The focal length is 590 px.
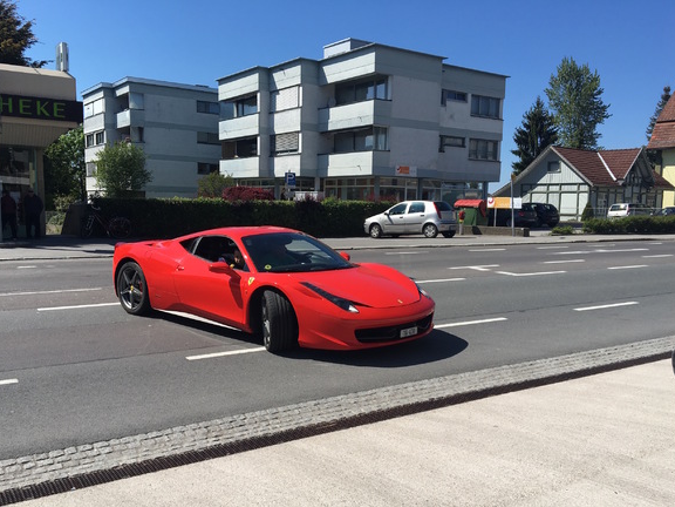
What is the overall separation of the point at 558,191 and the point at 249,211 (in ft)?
113

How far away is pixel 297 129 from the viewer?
41.9 m

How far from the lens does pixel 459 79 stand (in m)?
42.9

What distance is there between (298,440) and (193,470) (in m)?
0.75

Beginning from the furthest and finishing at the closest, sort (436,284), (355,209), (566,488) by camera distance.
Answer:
1. (355,209)
2. (436,284)
3. (566,488)

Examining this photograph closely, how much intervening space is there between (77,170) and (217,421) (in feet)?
189

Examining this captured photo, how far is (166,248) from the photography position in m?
7.51

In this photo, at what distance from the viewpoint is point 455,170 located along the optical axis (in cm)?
4359

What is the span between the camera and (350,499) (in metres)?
3.11

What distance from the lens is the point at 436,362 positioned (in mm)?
5936

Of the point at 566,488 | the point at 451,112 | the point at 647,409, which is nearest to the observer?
the point at 566,488

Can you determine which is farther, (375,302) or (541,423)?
(375,302)

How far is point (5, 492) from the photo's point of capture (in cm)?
314

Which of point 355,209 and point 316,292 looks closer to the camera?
point 316,292

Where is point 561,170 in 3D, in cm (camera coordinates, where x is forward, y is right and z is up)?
(4941, 1884, 694)

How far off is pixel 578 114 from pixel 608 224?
49.8 meters

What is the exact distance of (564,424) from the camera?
421cm

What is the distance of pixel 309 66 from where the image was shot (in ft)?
136

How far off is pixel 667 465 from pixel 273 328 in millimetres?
3553

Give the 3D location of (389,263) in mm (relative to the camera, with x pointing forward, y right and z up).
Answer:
(15186, 1348, -257)

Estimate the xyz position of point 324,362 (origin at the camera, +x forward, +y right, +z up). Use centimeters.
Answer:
(585, -14, -108)

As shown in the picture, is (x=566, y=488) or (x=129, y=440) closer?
(x=566, y=488)

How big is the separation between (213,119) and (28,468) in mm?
53473
